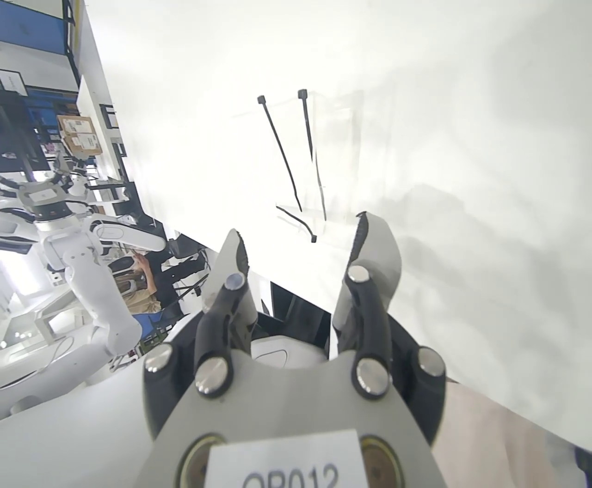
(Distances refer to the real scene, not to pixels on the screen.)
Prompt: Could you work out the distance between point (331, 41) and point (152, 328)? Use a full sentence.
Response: The straight-line distance between point (331, 41) and point (152, 328) is 2940 millimeters.

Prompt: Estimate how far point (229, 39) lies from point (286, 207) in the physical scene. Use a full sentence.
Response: The vector from point (286, 207) to point (229, 39) has a length of 182 millimeters.

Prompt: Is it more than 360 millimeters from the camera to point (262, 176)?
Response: no

